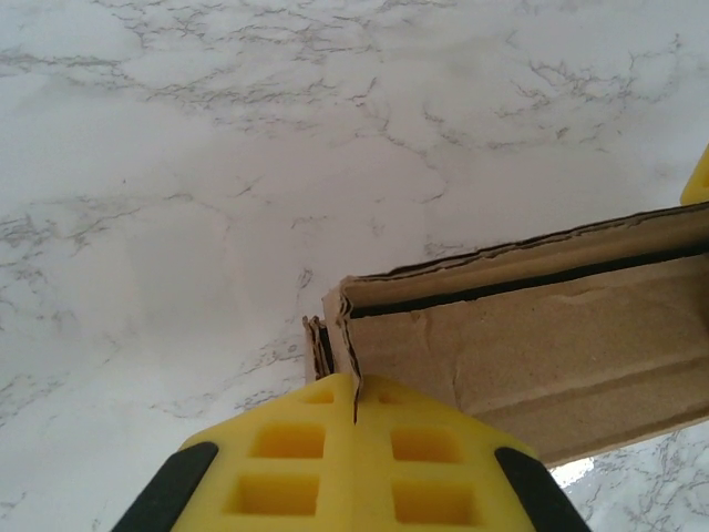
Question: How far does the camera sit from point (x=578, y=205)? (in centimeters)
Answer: Looks like 31.5cm.

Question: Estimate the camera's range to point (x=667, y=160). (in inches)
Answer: 13.2in from the camera.

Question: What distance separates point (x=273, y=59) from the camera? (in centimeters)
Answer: 31.4cm from the camera.

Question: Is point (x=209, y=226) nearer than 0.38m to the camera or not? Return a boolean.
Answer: True

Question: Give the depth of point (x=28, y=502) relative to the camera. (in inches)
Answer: It's roughly 9.0in from the lens.

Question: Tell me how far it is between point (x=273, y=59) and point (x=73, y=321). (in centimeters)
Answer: I get 22.0cm.

